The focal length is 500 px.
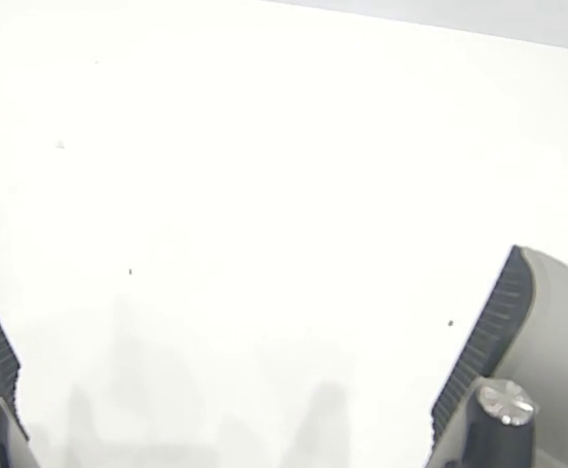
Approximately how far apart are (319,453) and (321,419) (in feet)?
0.051

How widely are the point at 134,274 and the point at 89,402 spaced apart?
0.072m

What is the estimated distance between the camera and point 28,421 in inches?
8.36

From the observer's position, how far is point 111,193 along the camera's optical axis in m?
0.288

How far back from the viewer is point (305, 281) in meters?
0.275

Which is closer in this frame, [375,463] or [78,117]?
[375,463]

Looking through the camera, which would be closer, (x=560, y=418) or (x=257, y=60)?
(x=560, y=418)

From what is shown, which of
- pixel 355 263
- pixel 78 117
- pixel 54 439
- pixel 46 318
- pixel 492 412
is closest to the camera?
pixel 492 412

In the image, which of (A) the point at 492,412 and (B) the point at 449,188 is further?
(B) the point at 449,188

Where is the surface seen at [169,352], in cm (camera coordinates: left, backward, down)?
(5.5, -24.1, 5.9)

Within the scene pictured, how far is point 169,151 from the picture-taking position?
311 mm

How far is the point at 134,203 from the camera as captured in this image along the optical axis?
287 millimetres

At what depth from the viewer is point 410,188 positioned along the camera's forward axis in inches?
12.67

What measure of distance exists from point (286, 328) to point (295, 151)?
12.2 cm

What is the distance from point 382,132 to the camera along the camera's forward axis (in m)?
0.346

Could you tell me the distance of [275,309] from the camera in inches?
10.36

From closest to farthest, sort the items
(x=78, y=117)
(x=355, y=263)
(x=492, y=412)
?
(x=492, y=412)
(x=355, y=263)
(x=78, y=117)

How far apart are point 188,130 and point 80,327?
5.88 inches

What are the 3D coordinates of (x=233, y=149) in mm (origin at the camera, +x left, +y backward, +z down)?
(30, -320, -55)

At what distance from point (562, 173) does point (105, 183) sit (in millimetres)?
292

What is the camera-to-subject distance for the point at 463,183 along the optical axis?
33.0 cm

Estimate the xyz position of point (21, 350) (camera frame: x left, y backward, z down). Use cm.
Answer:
(12.9, -22.9, 5.7)

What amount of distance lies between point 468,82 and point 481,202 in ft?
0.364
